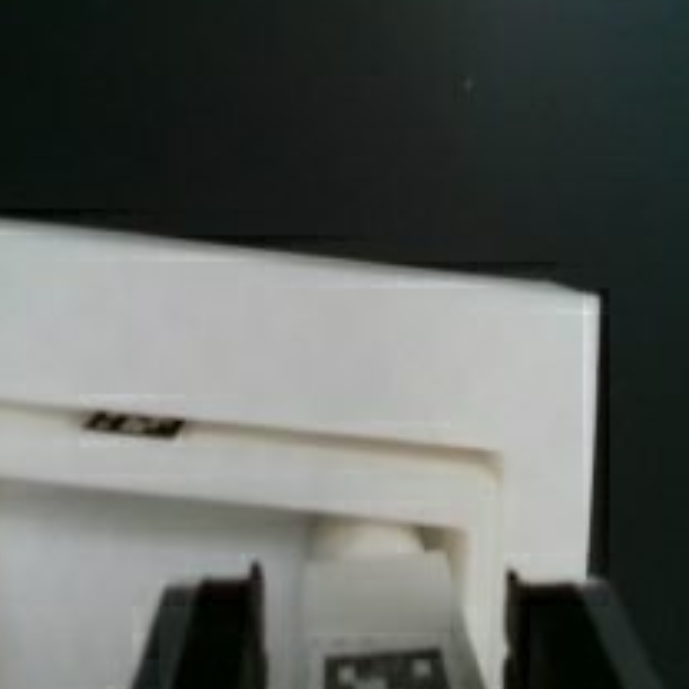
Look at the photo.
Point (303, 104) sits 133 mm from the camera.
From the camera's viewpoint, the closer of point (362, 462) and point (256, 183) is point (362, 462).
In camera coordinates, point (253, 177) has a depth of 133 mm.
The estimated depth of point (160, 478) from the camera is 107 mm.
The 3D distance between point (253, 177) and point (303, 104) comes to 16 mm.
